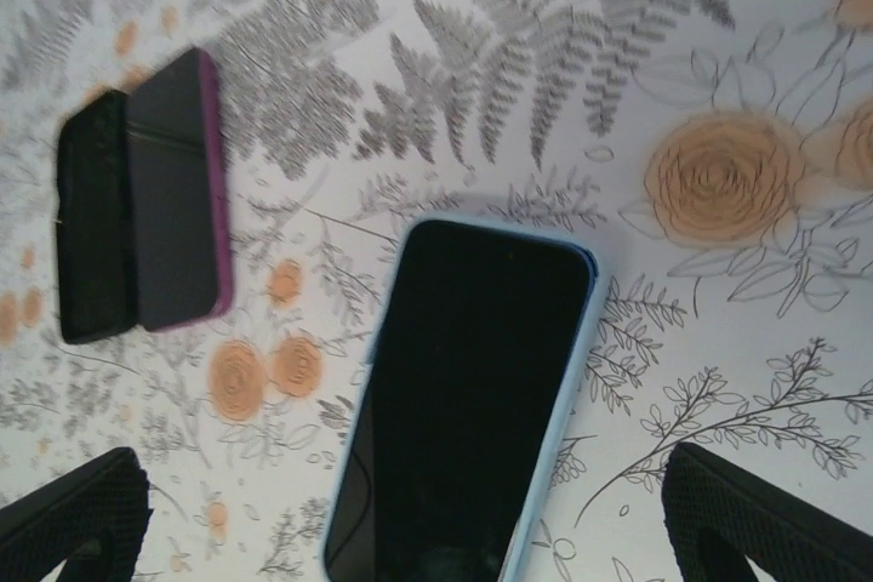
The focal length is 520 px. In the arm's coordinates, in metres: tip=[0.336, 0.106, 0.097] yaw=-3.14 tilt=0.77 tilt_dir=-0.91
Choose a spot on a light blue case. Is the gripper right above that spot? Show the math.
Light blue case: at (530, 233)
Where the gripper would land: (542, 434)
Gap right in the picture ≈ -0.002 m
Gap up in the picture ≈ 0.064 m
Picture right, in the arm's axes = (cos(yaw), sin(yaw)) = (cos(-3.14), sin(-3.14)) = (-1.000, -0.002)
Picture up, in the arm's axes = (-sin(yaw), cos(yaw)) = (0.002, -1.000)
Move = gap right * picture right + gap up * picture up = -0.002 * (-1.000, -0.002) + 0.064 * (0.002, -1.000) = (0.002, -0.064) m
Target = tip + move = (0.336, 0.106) + (0.002, -0.064) = (0.338, 0.042) m
Length of the move = sqrt(0.002^2 + (-0.064)^2) = 0.064 m
Lined up (within 0.02 m)? 0.064 >= 0.02, so no
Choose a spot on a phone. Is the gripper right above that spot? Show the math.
Phone: at (484, 336)
Where the gripper would land: (542, 434)
Gap right in the picture ≈ -0.019 m
Gap up in the picture ≈ 0.031 m
Picture right, in the arm's axes = (cos(yaw), sin(yaw)) = (cos(-3.14), sin(-3.14)) = (-1.000, -0.002)
Picture up, in the arm's axes = (-sin(yaw), cos(yaw)) = (0.002, -1.000)
Move = gap right * picture right + gap up * picture up = -0.019 * (-1.000, -0.002) + 0.031 * (0.002, -1.000) = (0.019, -0.031) m
Target = tip + move = (0.336, 0.106) + (0.019, -0.031) = (0.355, 0.075) m
Length of the move = sqrt(0.019^2 + (-0.031)^2) = 0.036 m
Lined up (within 0.02 m)? 0.036 >= 0.02, so no
